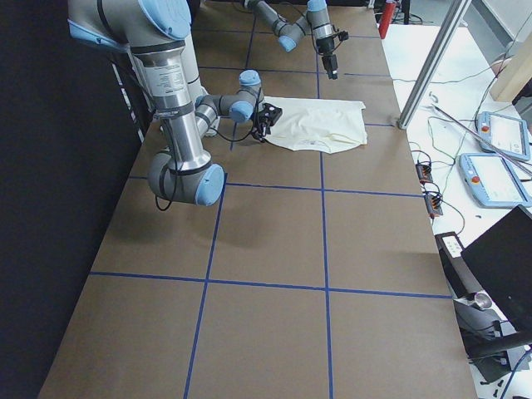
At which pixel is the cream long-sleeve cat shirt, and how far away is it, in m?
(327, 125), 1.449 m
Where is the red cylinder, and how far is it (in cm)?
(388, 12), 195.9 cm
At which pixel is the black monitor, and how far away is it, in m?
(501, 257), 0.861 m
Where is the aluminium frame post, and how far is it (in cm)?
(445, 36), 107.1 cm
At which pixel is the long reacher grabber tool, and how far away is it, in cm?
(509, 158), 142.4 cm
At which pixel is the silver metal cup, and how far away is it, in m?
(482, 300), 1.062 m
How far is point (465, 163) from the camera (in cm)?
141.8
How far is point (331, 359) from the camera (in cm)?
88.9
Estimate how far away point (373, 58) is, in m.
1.782
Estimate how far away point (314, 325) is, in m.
0.941
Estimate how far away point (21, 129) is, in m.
0.759
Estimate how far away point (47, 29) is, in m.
0.819
